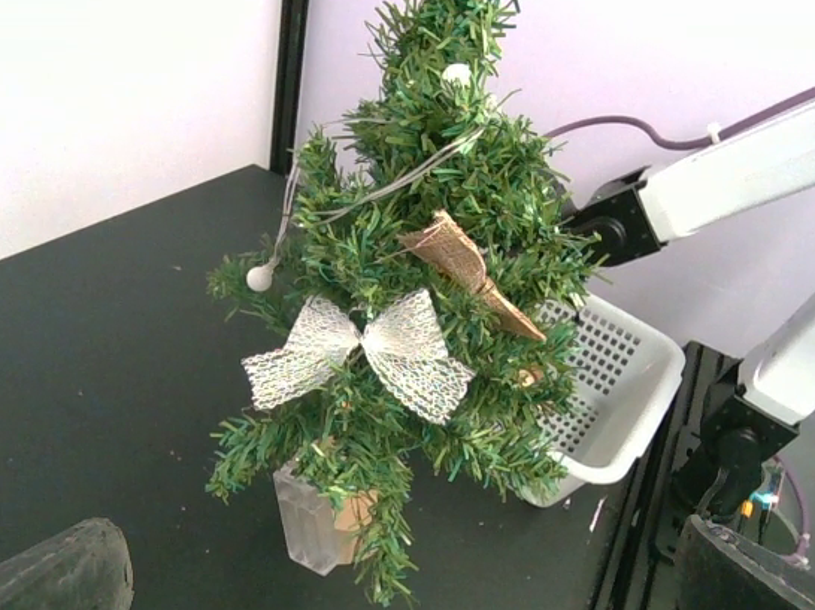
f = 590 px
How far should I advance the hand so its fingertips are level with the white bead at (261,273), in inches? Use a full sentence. Along the tool axis, the white bead at (261,273) sits beyond the tool tip by 10.6 in.
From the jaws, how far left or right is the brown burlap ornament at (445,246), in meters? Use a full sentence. The lateral offset of the brown burlap ornament at (445,246) from the gripper fingertips is 0.016 m to the right.
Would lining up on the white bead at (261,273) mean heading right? no
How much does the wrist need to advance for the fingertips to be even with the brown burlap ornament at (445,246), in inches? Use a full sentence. The approach-axis offset between the TCP and the brown burlap ornament at (445,246) is 7.0 in.
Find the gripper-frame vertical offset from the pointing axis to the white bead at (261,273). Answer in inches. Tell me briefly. Shift 1.6 in down.
